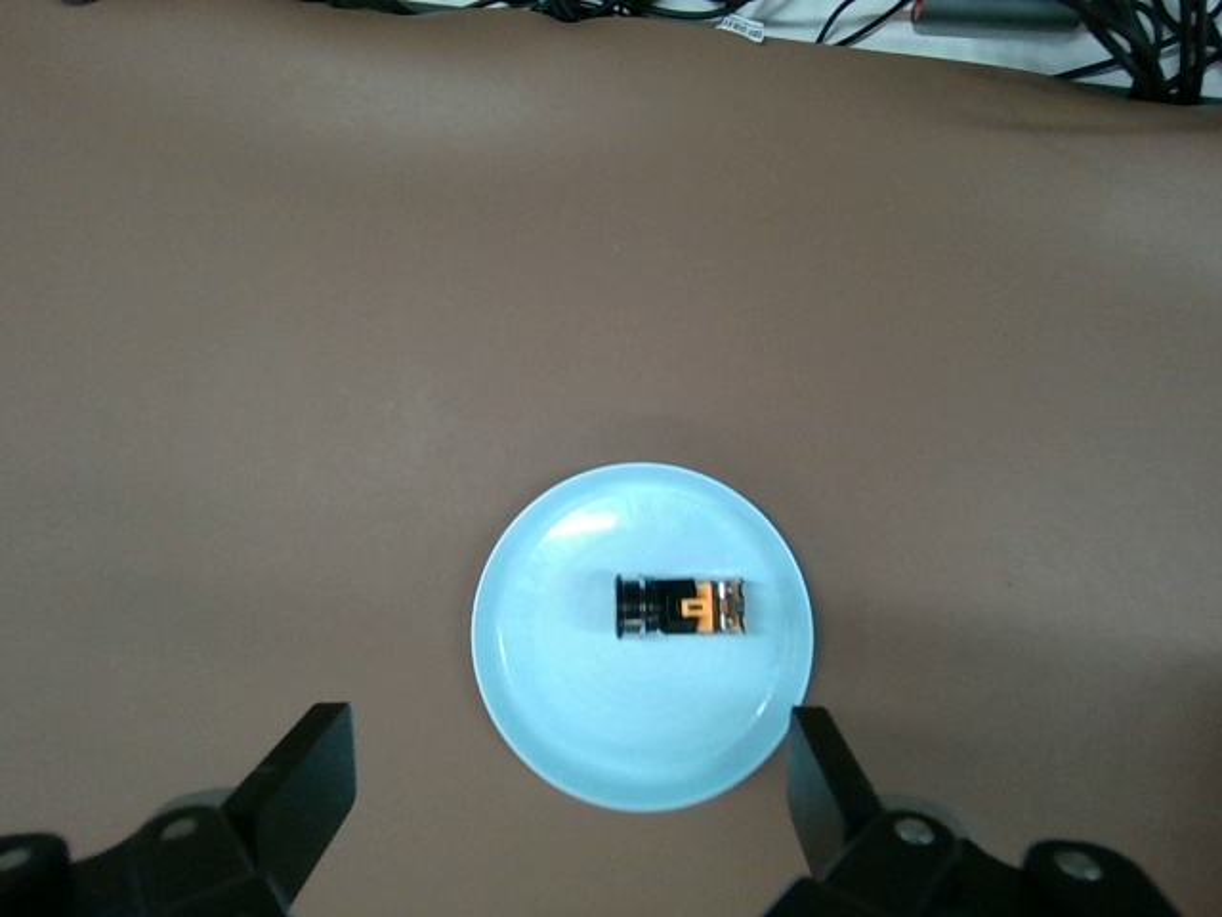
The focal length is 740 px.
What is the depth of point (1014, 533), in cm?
40.9
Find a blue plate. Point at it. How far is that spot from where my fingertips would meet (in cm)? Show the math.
Where the fingertips would meet: pixel (570, 746), depth ≈ 16.4 cm
Blue plate: pixel (655, 721), depth ≈ 40.8 cm
Forward = object depth - fingertip depth = 40.8 - 16.4 = 24.4 cm
Right of the fingertips ≈ 3.2 cm
Down from the fingertips ≈ 7.8 cm
Total distance = √(forward² + right² + down²) = √(24.4² + 3.2² + 7.8²) = 25.8 cm
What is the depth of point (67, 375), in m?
0.463
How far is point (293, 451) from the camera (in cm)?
44.7
